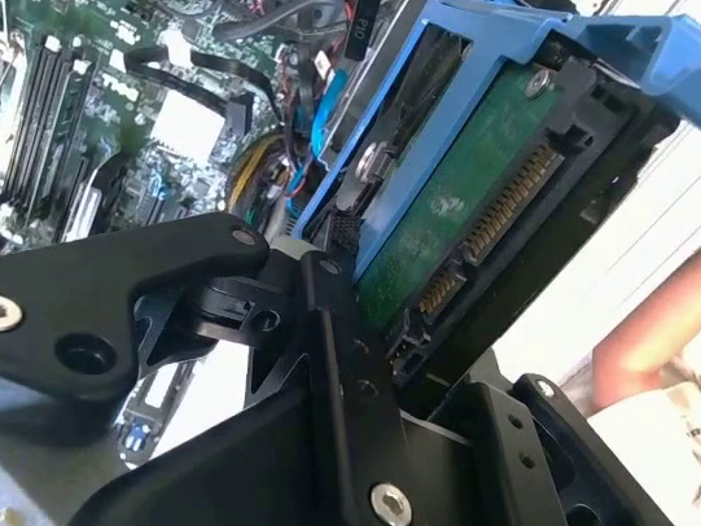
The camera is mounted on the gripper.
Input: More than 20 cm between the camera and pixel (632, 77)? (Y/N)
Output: N
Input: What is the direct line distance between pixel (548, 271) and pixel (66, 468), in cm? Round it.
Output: 8
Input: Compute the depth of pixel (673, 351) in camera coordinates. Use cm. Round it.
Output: 64
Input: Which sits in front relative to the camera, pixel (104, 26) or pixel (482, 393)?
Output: pixel (482, 393)
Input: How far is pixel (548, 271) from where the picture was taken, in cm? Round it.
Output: 9
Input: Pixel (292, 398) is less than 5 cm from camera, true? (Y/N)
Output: N
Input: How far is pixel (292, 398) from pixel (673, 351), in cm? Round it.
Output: 71
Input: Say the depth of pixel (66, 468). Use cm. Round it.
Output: 6
